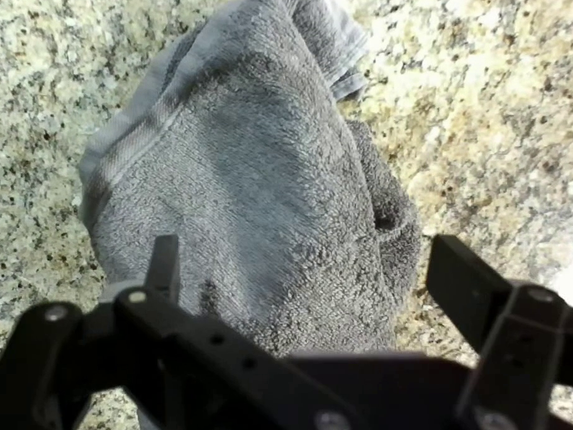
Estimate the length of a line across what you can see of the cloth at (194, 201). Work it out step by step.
Physical size: about 19.9 cm
Endpoints: (89, 231), (376, 150)
Size in the image = sqrt((376 - 89)^2 + (231 - 150)^2) = 298 px
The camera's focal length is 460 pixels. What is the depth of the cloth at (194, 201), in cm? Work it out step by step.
Distance = focal length * physical size / size in the image = 460 * 19.9 / 298 = 30.7 cm
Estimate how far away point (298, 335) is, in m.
0.251
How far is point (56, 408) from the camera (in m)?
0.085
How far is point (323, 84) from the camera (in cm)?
27.6
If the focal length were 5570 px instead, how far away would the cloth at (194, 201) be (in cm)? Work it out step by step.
Distance = focal length * physical size / size in the image = 5570 * 19.9 / 298 = 372.0 cm
